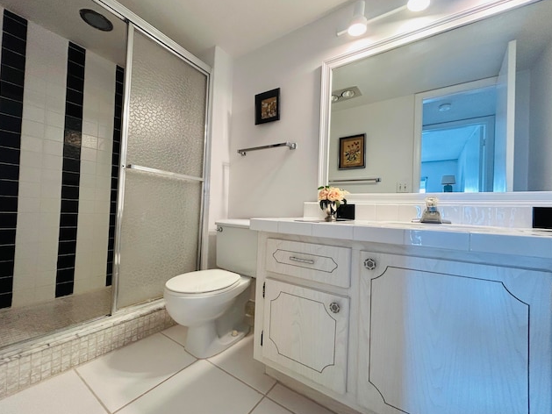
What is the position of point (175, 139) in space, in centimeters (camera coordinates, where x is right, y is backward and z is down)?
(-74, -166, -50)

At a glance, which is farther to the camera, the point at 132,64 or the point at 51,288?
the point at 51,288

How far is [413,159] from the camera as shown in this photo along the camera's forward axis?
122 cm

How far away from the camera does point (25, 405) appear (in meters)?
0.90

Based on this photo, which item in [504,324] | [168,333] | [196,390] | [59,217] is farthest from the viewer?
[59,217]

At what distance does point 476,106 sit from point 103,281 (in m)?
2.90

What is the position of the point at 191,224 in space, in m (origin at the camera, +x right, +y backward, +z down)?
(-0.67, -1.79, 0.14)

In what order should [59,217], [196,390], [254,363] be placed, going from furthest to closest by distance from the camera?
1. [59,217]
2. [254,363]
3. [196,390]

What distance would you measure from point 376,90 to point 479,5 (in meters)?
0.53

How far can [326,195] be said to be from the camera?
50.0 inches

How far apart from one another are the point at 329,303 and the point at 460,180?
2.91 feet

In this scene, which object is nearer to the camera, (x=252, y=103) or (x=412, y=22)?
(x=412, y=22)

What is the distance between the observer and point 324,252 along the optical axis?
2.83ft

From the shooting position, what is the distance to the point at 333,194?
49.3 inches

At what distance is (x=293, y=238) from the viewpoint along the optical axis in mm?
948

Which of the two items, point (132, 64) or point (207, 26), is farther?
point (207, 26)

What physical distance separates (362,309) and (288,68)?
1649 mm

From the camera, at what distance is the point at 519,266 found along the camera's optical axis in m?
0.58

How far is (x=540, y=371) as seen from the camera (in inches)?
22.0

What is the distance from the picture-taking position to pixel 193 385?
41.1 inches

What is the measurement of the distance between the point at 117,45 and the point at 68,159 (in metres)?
0.99

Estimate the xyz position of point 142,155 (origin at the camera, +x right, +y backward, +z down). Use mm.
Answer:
(-870, -1467, -335)

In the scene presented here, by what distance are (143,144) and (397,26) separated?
1680 millimetres
